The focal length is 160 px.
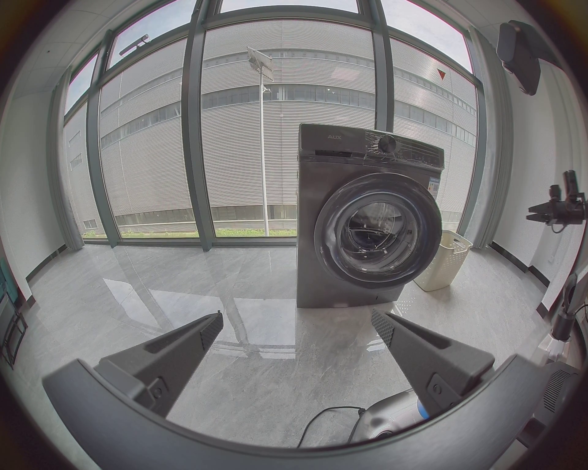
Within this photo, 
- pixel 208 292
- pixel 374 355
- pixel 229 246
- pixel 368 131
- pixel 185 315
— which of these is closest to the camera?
pixel 368 131

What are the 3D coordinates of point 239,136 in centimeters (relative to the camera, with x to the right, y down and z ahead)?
(-42.1, -75.5, 107.3)

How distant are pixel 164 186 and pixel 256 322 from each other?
1.442m

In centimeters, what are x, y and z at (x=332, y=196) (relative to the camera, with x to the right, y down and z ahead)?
(13.2, -12.9, 52.4)

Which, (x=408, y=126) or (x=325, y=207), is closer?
(x=325, y=207)

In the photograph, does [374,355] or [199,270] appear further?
[199,270]

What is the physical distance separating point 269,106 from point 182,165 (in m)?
0.871

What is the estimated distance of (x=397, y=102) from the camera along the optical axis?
0.871 m

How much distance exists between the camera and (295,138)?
42.96 inches

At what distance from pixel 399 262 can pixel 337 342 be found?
1.495 ft

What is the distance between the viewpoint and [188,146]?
3.073ft

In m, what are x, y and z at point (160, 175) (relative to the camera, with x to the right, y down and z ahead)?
(-1.237, -0.545, 1.152)

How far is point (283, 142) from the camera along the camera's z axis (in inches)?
43.52

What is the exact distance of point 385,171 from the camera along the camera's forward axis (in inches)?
18.97

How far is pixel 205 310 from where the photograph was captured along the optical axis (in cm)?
75.7

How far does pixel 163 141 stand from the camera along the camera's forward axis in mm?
1016

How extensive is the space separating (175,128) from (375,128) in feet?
5.420

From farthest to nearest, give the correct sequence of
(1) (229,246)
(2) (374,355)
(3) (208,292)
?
(1) (229,246)
(3) (208,292)
(2) (374,355)

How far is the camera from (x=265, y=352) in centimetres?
57.8

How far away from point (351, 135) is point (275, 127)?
33.46 inches

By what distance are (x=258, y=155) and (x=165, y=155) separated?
871mm

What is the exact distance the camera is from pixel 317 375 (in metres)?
0.490
